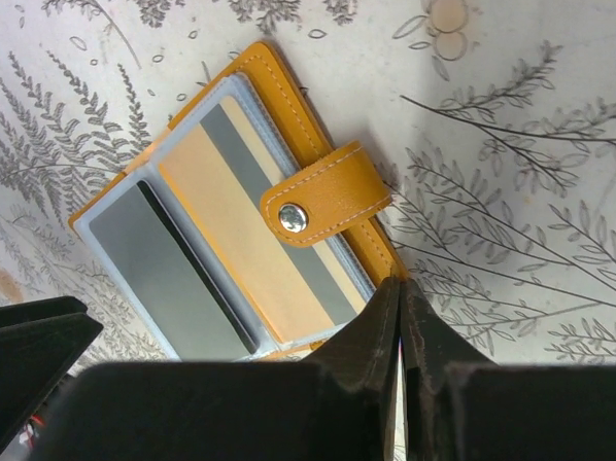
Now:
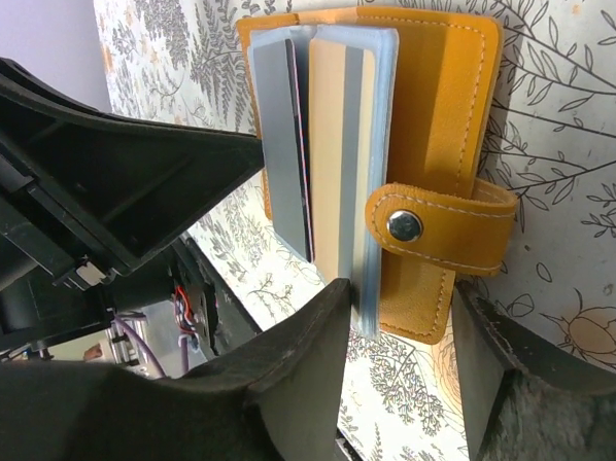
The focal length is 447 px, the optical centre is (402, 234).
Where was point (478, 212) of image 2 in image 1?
moved
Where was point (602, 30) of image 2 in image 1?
[551, 218]
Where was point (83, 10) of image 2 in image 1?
out of view
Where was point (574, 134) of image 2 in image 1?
[533, 288]
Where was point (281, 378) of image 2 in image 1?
on the gripper
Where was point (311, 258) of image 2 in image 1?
hidden
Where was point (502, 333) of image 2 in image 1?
on the gripper
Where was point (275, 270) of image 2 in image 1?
hidden
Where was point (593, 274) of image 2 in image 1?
hidden
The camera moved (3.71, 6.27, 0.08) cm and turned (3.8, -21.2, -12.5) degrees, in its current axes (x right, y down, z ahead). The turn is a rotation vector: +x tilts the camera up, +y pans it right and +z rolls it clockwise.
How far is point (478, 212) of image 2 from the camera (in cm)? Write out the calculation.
Same point in image 1: it moved, so can't triangulate
Depth ≈ 11.4 cm
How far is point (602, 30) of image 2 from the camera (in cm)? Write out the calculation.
Same point in image 1: (551, 218)
Lens distortion: small
With the camera's turn undone = (551, 218) rotated by (-3.8, 21.2, 12.5) degrees = (768, 309)
Shift in y = 309 − 30 = 279 px
Pixels from centre = 309 − 234 = 75 px
Depth = (focal length × move down − pixels from centre × move ahead) ÷ shift = (447 × 6.27 − 75 × 0.08) ÷ 279 = (2802.69 − 6) ÷ 279 = 2796.69 ÷ 279 = 10.0 cm
